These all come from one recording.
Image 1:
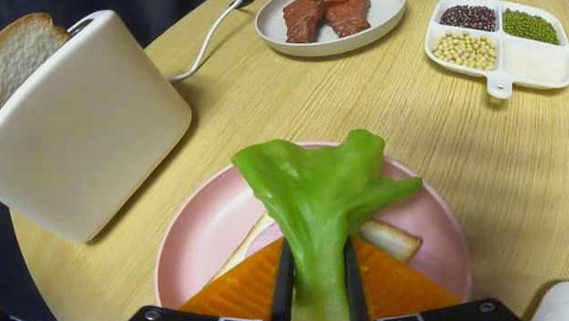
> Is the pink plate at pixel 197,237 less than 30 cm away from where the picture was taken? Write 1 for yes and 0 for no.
1
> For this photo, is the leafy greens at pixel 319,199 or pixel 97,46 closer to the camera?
leafy greens at pixel 319,199
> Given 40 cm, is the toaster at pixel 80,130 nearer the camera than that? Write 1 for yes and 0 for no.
1
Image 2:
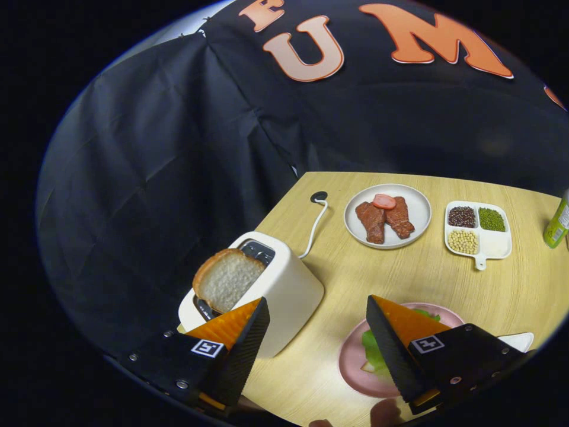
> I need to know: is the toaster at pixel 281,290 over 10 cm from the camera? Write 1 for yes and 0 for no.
1
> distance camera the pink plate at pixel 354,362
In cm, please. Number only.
20
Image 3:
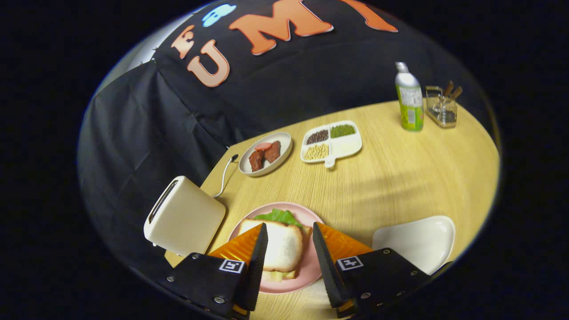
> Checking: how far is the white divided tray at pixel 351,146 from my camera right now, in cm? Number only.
32
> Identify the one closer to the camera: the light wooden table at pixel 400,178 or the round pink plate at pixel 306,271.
round pink plate
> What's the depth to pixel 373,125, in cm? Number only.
35
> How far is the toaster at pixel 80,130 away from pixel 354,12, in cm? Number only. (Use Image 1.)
35
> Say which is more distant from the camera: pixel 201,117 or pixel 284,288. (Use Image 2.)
pixel 201,117
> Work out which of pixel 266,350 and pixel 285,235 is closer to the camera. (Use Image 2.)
pixel 266,350
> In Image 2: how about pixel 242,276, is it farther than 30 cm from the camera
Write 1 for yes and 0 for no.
0
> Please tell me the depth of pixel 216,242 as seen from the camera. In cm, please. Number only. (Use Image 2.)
95
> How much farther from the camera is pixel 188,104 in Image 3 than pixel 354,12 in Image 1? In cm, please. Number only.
48
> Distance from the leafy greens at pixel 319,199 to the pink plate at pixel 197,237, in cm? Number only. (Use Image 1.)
12
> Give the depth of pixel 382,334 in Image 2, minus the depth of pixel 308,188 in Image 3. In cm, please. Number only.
-23
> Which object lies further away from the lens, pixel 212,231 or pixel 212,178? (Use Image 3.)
pixel 212,178
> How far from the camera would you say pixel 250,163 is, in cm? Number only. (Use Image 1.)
17
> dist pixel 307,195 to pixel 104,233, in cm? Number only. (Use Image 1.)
27
